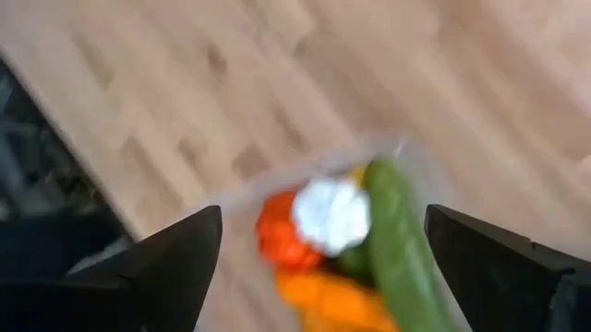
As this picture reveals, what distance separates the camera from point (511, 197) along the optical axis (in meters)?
0.276

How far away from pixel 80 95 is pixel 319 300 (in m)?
0.421

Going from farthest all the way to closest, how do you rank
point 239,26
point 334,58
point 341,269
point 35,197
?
point 35,197, point 239,26, point 334,58, point 341,269

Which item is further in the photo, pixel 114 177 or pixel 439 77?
pixel 114 177

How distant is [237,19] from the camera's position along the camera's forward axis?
1.081ft

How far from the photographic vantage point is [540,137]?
262 mm

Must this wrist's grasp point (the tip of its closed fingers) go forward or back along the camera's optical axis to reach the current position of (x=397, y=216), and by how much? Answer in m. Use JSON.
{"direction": "forward", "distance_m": 0.126}

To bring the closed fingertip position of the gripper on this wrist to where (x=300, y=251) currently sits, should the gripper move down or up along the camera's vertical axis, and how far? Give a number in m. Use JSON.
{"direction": "down", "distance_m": 0.051}

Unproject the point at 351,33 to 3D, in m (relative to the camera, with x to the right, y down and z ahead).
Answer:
(0.050, -0.132, 0.296)

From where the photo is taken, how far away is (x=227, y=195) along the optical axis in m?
0.367

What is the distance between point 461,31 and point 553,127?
0.381 feet

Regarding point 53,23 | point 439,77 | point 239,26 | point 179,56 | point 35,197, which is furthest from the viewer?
point 35,197

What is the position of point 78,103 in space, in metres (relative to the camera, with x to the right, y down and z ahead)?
(-0.315, -0.089, 0.418)

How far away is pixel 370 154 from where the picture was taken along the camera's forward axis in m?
0.308

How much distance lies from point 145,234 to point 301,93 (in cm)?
29.4

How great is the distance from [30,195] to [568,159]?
165.1cm

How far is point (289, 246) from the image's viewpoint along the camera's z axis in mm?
247

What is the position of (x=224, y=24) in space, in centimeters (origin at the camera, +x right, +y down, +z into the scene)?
(-8.6, -16.0, 33.5)

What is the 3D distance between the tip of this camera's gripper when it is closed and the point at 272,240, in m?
0.151

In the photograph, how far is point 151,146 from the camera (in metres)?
0.390

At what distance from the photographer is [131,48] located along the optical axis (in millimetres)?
377

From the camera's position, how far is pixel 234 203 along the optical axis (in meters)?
0.365

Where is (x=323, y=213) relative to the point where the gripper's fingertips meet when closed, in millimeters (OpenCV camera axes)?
(7, 18, 124)

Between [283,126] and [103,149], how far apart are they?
271mm

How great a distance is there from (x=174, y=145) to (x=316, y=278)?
24.7cm

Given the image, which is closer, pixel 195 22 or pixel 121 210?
pixel 195 22

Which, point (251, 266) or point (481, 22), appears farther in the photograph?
point (251, 266)
